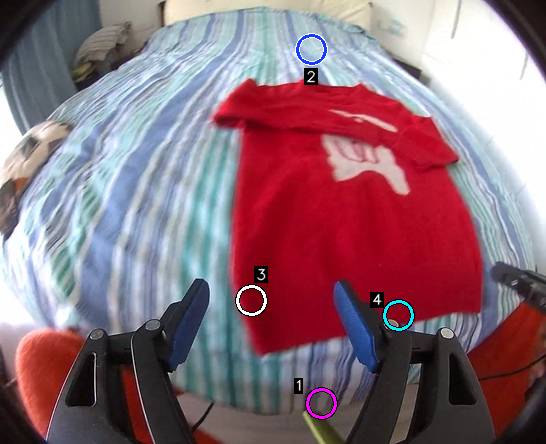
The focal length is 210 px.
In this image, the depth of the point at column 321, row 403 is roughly 12 cm.
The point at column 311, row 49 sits 65 cm from the camera.
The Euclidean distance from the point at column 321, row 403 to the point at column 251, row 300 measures 11 cm.
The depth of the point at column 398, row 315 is 15 cm.
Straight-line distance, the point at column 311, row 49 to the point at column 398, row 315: 99 cm.
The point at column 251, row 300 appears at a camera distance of 16 cm.
